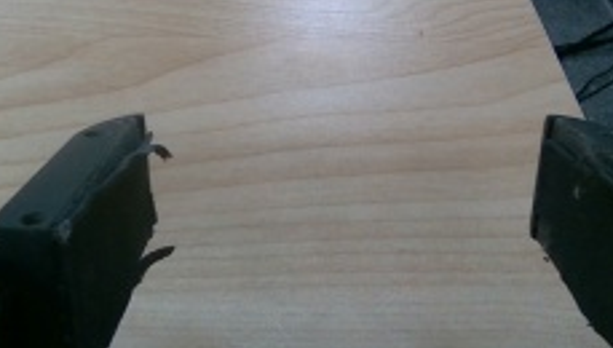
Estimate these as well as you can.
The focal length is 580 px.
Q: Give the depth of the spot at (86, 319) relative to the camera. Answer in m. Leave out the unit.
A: 0.073
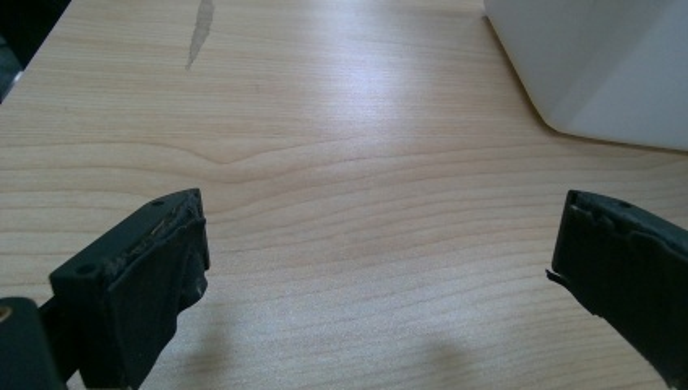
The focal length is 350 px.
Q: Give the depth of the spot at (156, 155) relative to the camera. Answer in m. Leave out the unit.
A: 0.142
